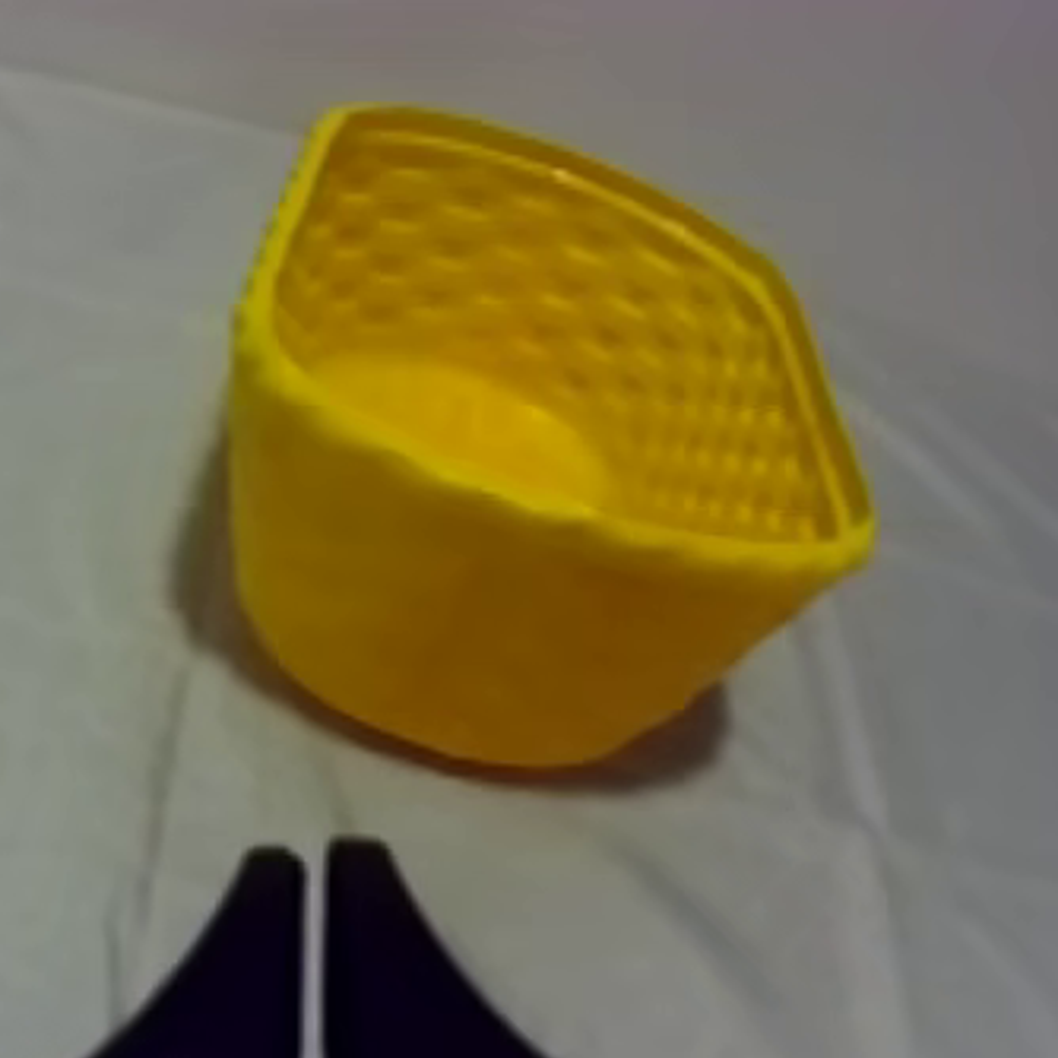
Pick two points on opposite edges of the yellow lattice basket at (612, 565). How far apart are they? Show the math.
True size ≈ 15.9 cm
Opposite edges: (234, 346), (830, 580)
Size in pixels = sqrt((830 - 234)^2 + (580 - 346)^2) = 640 px
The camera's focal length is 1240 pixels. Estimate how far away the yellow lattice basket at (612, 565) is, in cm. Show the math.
Distance = focal length * true size / size in pixels = 1240 * 15.9 / 640 = 30.8 cm
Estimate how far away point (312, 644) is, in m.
0.334
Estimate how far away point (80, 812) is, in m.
0.311
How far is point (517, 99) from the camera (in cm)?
60.8
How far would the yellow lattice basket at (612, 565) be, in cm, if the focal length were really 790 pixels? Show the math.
Distance = focal length * true size / size in pixels = 790 * 15.9 / 640 = 19.6 cm
